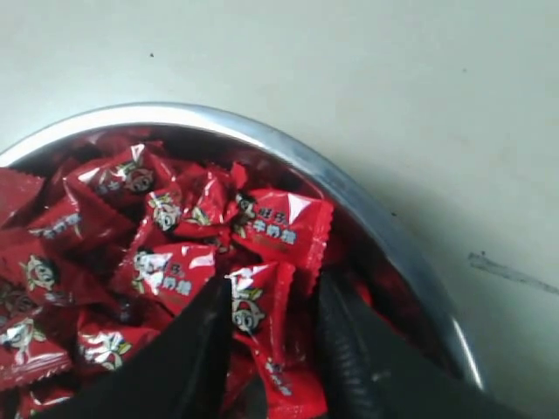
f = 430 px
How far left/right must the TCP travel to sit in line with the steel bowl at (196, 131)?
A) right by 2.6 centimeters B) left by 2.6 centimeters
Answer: B
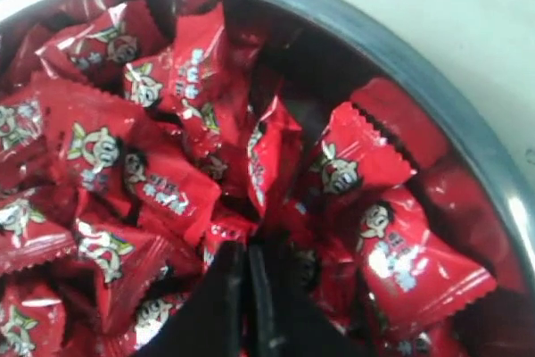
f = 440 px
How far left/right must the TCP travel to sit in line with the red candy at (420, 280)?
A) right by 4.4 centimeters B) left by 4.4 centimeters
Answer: A
